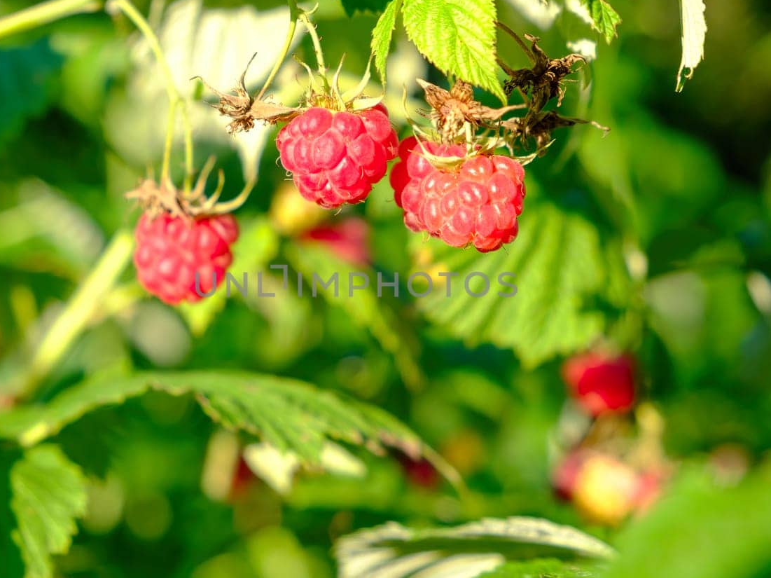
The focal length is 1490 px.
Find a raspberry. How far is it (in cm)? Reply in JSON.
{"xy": [461, 197], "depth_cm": 19.4}
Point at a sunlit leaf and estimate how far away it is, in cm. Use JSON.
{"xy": [529, 286], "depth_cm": 26.8}
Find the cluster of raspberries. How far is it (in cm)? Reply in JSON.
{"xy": [340, 181], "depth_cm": 19.7}
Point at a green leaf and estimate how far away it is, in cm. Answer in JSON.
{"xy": [220, 398], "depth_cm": 23.0}
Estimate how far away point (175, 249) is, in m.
0.228
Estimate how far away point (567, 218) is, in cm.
26.4
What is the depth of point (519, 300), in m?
0.269
